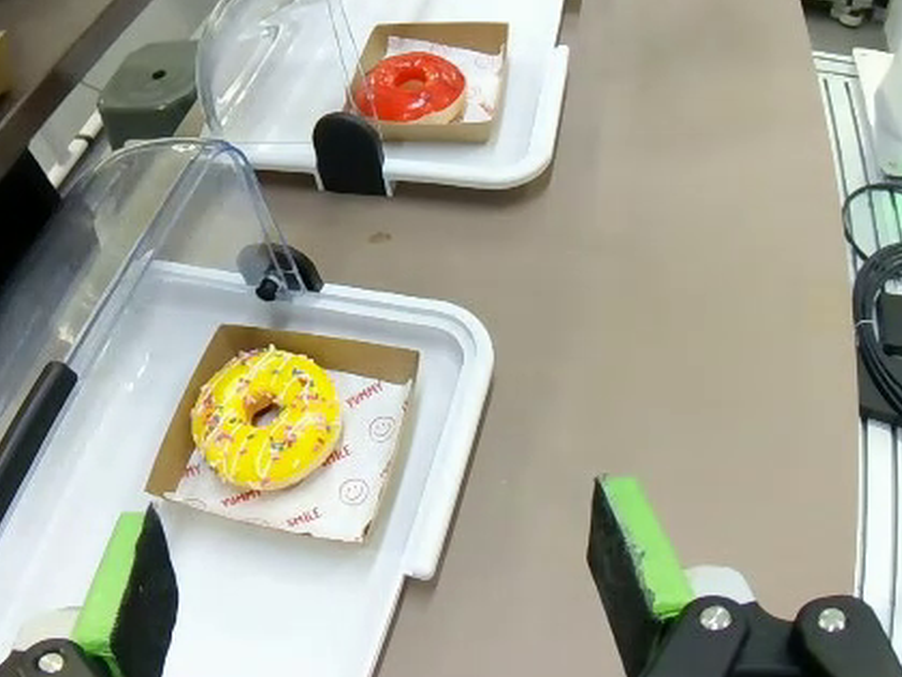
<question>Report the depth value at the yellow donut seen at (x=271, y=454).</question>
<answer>Looks like 17.7 inches.</answer>
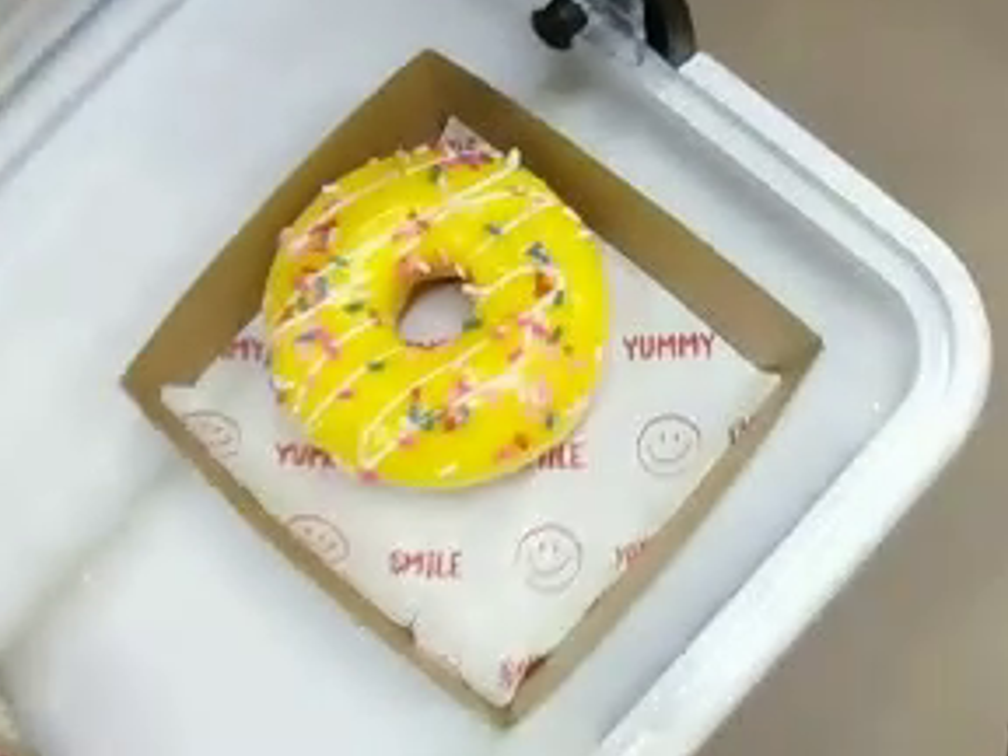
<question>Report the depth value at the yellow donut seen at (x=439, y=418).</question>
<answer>Looks like 12.5 inches.</answer>
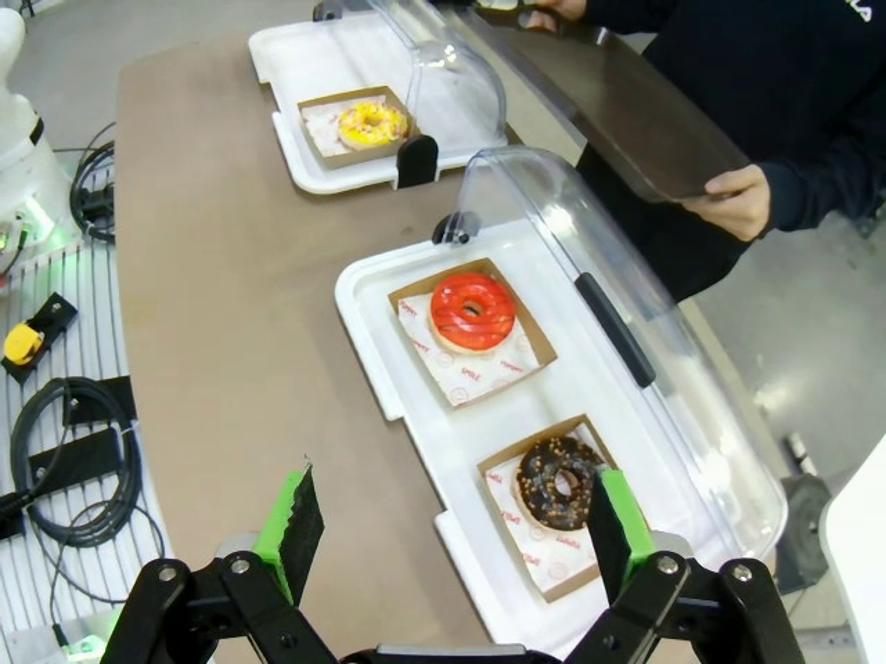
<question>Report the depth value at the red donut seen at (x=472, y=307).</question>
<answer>Looks like 20.6 inches.</answer>
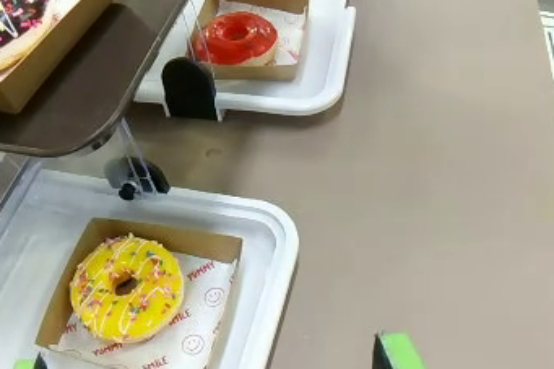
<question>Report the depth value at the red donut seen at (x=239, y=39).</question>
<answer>Looks like 25.9 inches.</answer>
